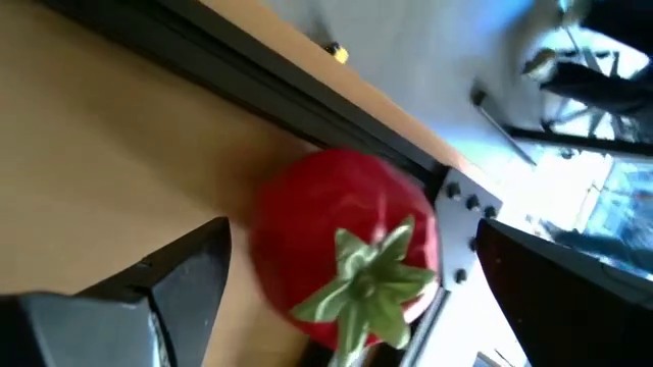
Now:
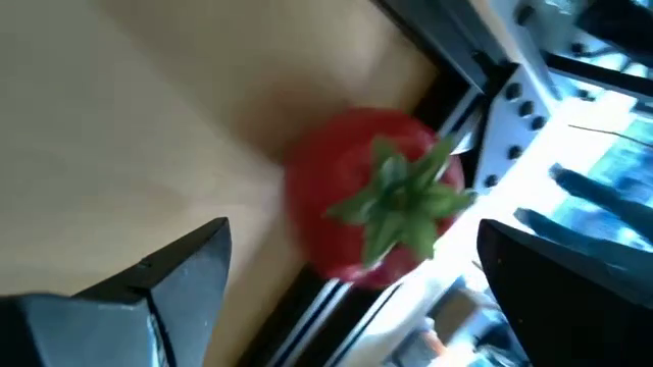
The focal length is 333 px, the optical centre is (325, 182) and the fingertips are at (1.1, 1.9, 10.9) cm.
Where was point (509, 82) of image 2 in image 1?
[446, 182]
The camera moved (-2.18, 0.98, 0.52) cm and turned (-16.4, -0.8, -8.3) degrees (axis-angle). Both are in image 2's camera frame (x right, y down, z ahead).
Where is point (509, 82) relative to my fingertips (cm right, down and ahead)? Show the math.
In image 1: (446, 182)
Lens distortion: small
With the camera's turn undone = (446, 182) rotated by (16.4, 0.8, 8.3) degrees = (461, 103)
Parallax in x = 461 - 509 = -48 px
Pixels from centre = 461 - 325 = 136 px
Depth = (focal length × move right - pixels from centre × move ahead) / parallax = (333 × (-2.18) - 136 × 0.52) / (-48) = (-725.94 - 70.72) / (-48) = -796.66 / (-48) = 16.6 cm
Right of the camera ≈ 9.3 cm
Down from the camera ≈ -5.1 cm
Offset = (right, down, depth) - fingertips = (9.3, -5.1, 16.6) - (1.1, 1.9, 10.9) = (8.2, -7.0, 5.7) cm
If I closed now, would that point be between the fingertips? no
